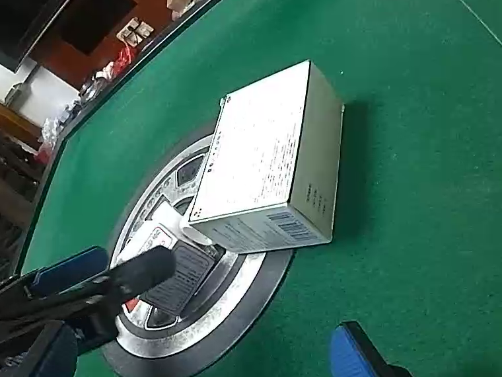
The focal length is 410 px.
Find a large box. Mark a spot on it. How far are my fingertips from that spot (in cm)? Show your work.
Where the fingertips would meet: pixel (206, 330), depth ≈ 12.9 cm
Large box: pixel (268, 176), depth ≈ 20.2 cm
Ahead = object depth - fingertip depth = 20.2 - 12.9 = 7.3 cm
Right of the fingertips ≈ 3.2 cm
Down from the fingertips ≈ -5.7 cm
Total distance = sqrt(ahead^2 + right^2 + down^2) = sqrt(7.3^2 + 3.2^2 + (-5.7)^2) = 9.8 cm
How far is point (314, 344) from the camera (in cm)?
18.7
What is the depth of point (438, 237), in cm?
16.2
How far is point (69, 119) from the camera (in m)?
2.703
